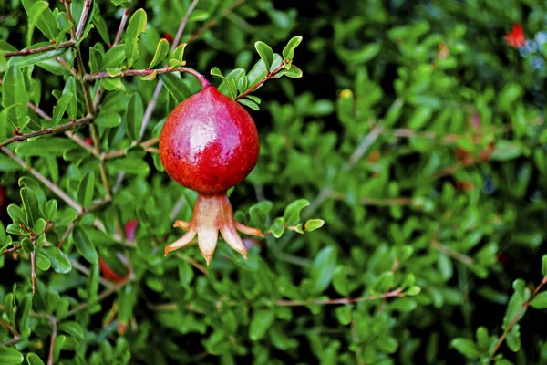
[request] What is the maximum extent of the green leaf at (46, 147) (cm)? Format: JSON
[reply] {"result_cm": 2.9}
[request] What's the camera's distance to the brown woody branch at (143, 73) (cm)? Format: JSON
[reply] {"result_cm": 35.5}
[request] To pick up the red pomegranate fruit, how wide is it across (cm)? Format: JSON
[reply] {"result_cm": 3.9}
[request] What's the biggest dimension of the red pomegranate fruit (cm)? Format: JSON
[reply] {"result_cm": 7.7}
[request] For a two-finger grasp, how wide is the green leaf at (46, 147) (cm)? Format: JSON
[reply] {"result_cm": 0.8}
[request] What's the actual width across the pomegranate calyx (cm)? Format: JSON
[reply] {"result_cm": 3.8}
